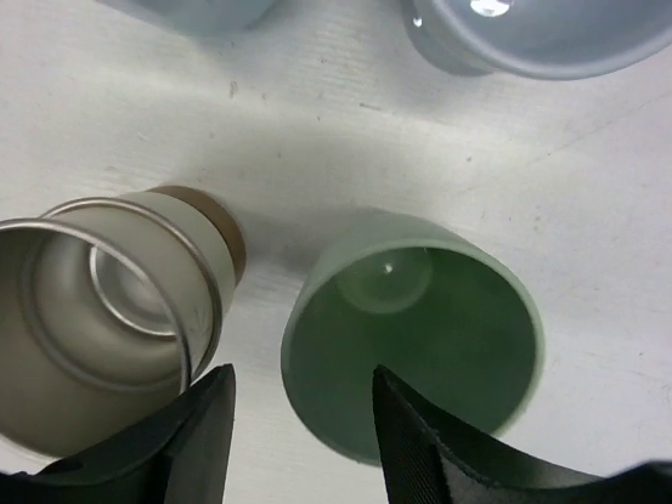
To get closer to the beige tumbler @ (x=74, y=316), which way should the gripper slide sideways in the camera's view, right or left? Left
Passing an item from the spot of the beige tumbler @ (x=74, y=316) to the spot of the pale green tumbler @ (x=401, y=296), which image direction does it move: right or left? Right
